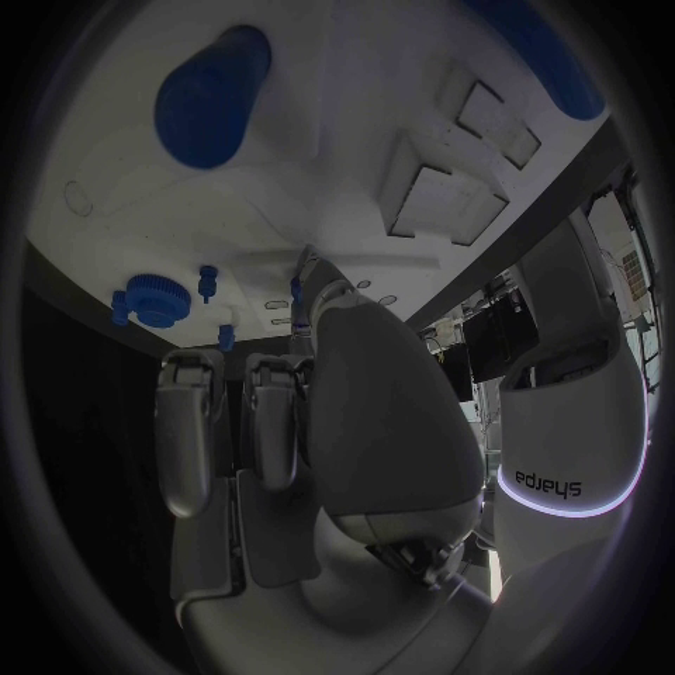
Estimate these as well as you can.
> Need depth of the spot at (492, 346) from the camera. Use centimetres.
Approximately 84.8cm.
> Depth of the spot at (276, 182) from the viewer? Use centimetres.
Approximately 7.8cm.
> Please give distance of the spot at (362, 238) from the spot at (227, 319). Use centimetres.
Approximately 17.2cm.
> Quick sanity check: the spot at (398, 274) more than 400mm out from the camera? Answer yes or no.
No.
